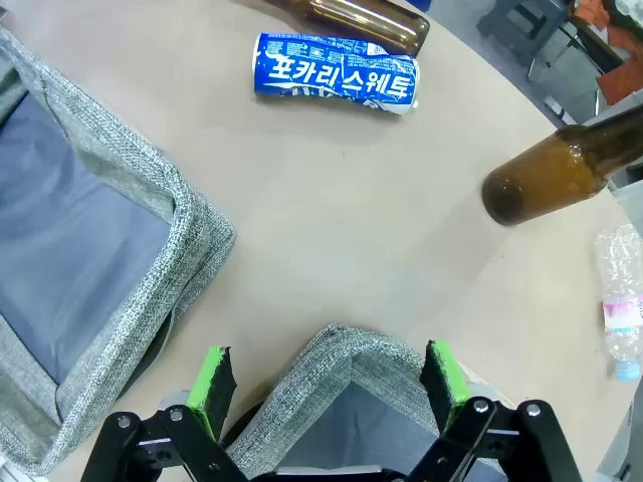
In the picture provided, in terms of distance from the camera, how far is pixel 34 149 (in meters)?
0.239

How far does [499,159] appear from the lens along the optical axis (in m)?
0.310

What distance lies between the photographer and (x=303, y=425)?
239 millimetres

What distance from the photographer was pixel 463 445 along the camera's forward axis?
7.5 cm

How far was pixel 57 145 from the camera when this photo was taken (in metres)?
0.243

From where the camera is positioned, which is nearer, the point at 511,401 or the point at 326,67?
the point at 326,67

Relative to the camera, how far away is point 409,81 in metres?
0.252

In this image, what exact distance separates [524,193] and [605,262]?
174mm

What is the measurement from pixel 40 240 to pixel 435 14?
5.744 ft

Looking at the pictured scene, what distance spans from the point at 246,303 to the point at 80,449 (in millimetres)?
194

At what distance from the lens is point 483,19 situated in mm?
1378

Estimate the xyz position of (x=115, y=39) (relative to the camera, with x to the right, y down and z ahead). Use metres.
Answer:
(-0.202, -0.205, 0.271)

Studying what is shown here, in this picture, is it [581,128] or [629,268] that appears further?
[629,268]

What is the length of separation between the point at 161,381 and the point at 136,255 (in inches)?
3.73

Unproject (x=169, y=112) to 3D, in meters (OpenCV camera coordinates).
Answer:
(-0.127, -0.113, 0.268)

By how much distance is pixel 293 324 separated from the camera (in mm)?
258

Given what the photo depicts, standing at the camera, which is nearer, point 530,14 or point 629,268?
point 629,268

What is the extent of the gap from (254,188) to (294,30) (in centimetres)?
16.5

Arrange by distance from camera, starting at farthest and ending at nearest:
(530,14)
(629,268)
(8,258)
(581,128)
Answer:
1. (530,14)
2. (629,268)
3. (8,258)
4. (581,128)

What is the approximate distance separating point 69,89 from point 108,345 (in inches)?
5.22

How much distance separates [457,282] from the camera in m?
0.284

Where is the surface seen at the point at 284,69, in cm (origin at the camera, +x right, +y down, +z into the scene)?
(-2.7, -13.1, 24.1)

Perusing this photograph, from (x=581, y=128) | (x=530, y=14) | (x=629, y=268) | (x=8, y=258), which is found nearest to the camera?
(x=581, y=128)
